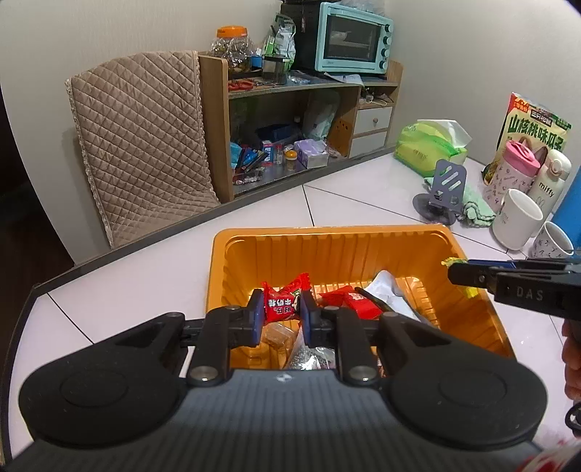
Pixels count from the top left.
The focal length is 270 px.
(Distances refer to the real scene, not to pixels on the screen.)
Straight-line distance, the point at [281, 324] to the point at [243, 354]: 49 mm.
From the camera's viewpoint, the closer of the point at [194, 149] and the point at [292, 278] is the point at [292, 278].
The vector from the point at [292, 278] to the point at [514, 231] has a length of 391 mm.
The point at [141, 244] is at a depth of 338 mm.
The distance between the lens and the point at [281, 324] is 256 mm.
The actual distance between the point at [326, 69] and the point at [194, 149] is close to 597 mm.
